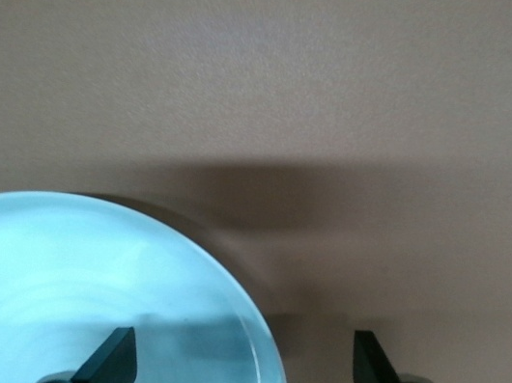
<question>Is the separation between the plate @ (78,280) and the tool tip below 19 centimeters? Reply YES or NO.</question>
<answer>YES</answer>
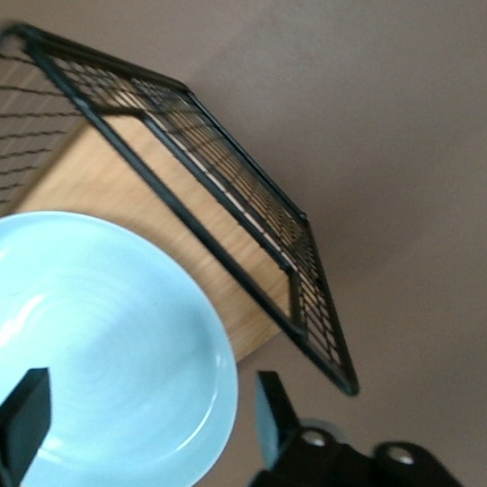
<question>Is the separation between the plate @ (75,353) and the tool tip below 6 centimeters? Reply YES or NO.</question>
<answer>NO</answer>
